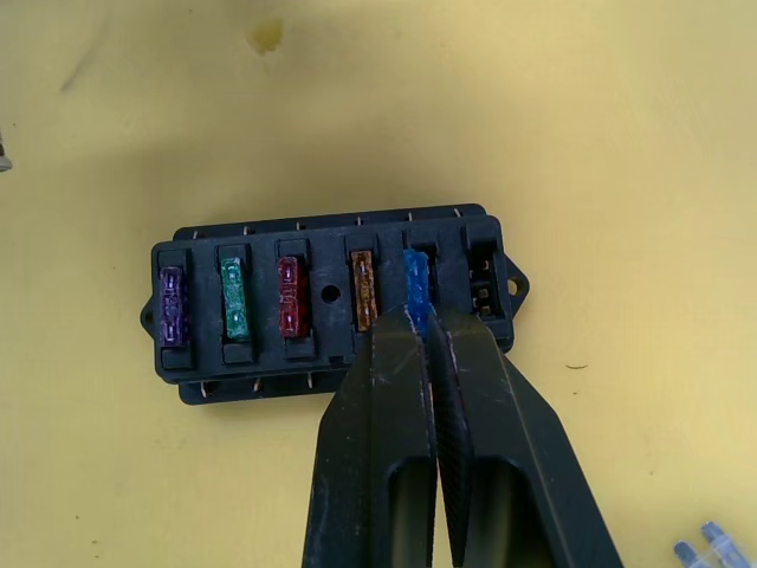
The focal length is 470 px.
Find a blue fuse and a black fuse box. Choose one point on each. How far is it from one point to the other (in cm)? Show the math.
Blue fuse: at (416, 260), depth ≈ 10.7 cm
Black fuse box: at (217, 366), depth ≈ 11.9 cm
Offset across the image ≈ 5.7 cm
Depth offset = 11.9 − 10.7 = 1.2 cm
Total distance = √(offset across the image² + depth offset²) = √(5.7² + 1.2²) = 5.8 cm
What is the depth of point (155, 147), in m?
0.143
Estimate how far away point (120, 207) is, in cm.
14.0
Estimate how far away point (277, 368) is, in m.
0.119
